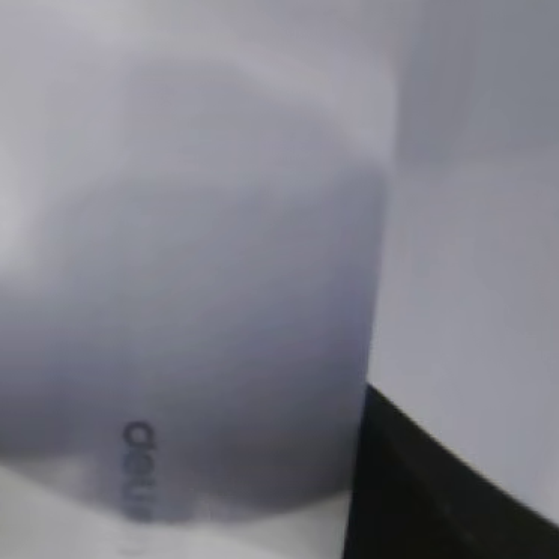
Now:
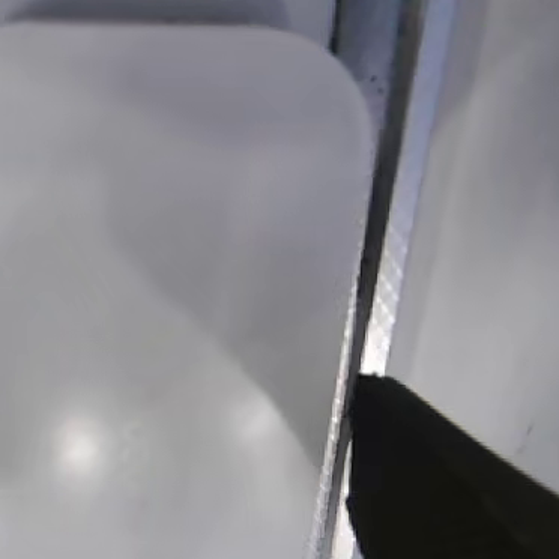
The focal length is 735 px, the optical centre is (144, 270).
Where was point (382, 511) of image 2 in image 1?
on the gripper
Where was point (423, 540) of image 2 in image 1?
on the gripper
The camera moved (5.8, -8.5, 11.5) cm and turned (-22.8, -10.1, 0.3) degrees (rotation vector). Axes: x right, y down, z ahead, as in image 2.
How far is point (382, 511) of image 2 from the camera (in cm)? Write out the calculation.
Same point in image 1: it moves with the camera, so can't triangulate
Depth by eye ~ 10.6 cm
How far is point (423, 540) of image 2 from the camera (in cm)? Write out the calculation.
Same point in image 1: it moves with the camera, so can't triangulate
Depth by eye ~ 9.3 cm
